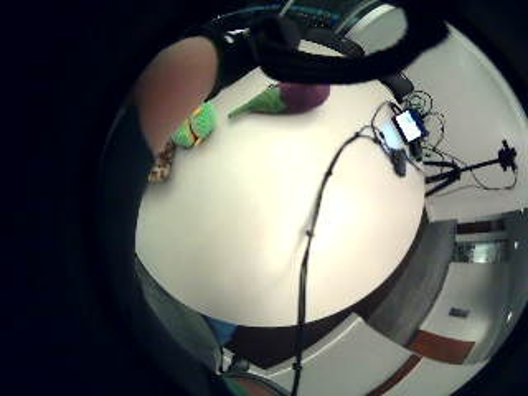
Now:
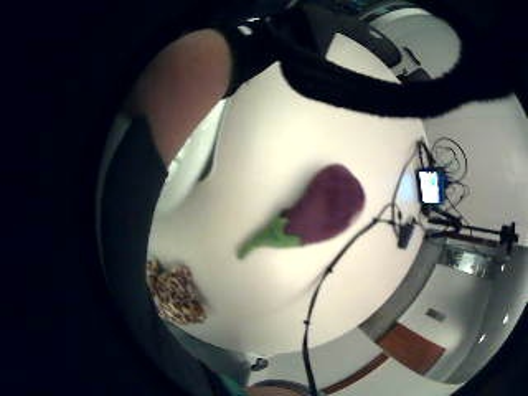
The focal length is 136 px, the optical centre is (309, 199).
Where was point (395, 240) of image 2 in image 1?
[389, 163]
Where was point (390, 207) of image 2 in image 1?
[370, 127]
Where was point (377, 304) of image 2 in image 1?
[399, 249]
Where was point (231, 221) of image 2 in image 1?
[233, 110]
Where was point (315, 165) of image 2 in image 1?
hidden
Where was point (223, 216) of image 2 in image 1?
[228, 108]
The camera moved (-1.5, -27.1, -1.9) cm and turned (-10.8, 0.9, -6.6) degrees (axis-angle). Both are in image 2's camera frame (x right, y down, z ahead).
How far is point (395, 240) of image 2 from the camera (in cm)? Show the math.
Match in image 1: (389, 163)
Lens distortion: too large to triangulate
Depth ≈ 34.5 cm
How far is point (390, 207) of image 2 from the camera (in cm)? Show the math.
Match in image 1: (370, 127)
Lens distortion: too large to triangulate
Depth ≈ 32.9 cm
